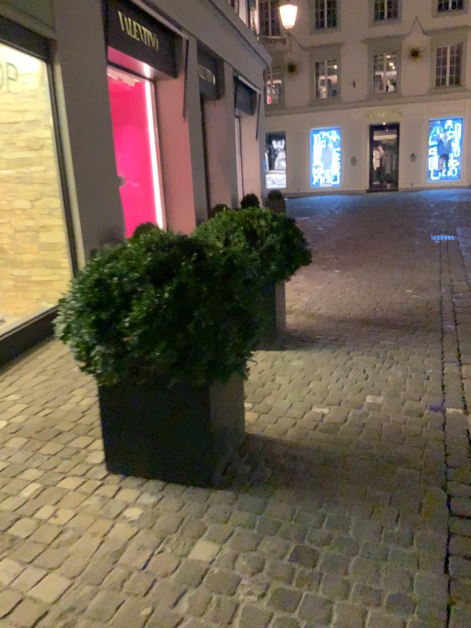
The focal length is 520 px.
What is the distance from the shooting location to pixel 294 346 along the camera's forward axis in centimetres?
379

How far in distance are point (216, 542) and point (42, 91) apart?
4002 millimetres

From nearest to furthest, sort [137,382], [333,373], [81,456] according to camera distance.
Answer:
[137,382] → [81,456] → [333,373]

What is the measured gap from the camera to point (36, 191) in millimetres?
4633

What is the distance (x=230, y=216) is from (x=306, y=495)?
6.82 feet

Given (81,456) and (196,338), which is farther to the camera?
(81,456)

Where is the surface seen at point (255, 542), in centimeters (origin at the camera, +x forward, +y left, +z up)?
(183, -7, -82)

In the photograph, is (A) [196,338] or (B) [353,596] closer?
(B) [353,596]

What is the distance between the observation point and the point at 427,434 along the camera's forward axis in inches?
98.3

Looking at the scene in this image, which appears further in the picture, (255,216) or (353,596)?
(255,216)

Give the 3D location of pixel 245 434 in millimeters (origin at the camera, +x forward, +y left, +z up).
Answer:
(2545, -53, -617)

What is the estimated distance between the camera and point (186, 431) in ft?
6.78

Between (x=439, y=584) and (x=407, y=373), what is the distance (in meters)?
1.73

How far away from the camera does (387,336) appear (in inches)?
154

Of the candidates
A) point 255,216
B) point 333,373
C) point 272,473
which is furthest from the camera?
point 255,216

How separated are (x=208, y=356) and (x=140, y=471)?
65 cm

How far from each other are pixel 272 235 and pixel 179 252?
156 centimetres

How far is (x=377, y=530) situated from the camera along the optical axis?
187cm

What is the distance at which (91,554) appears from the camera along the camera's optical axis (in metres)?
1.79

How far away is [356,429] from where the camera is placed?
2582mm

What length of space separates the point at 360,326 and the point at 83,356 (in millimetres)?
2709

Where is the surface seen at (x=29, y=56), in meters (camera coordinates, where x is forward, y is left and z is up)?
(4.19, 1.64, 2.00)

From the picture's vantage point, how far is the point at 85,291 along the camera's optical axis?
196 centimetres
